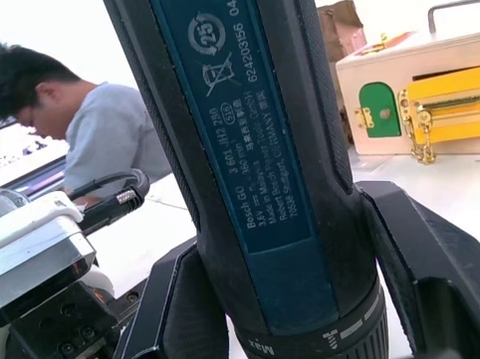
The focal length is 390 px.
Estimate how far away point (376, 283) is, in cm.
8.4
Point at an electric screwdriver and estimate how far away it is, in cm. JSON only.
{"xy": [229, 62], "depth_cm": 6.0}
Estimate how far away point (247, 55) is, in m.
0.060
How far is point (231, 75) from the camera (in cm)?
6.1
